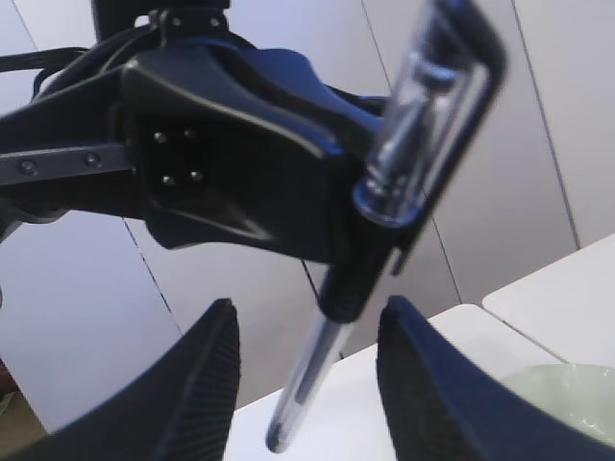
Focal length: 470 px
Input: Which of the spot at <255, 440> or the spot at <487, 256> is the shorter distance from the camera?
Output: the spot at <255, 440>
Input: Could you estimate how far the spot at <23, 412> is from the camera? Round it.
Output: 2.5 m
Input: How far off is the spot at <474, 160> from the spot at <59, 316>? Round it.
Output: 1.2 m
Input: Judging from the image, how far is the spot at <556, 103> from the spot at <487, 256>? Round it.
Output: 0.5 m
Input: For my depth test, please say which of the spot at <556, 103> and the spot at <157, 173> is the farther object.
Output: the spot at <556, 103>
Input: Order the spot at <474, 160> and the spot at <59, 316> by distance to the camera: which is closest?
Output: the spot at <59, 316>
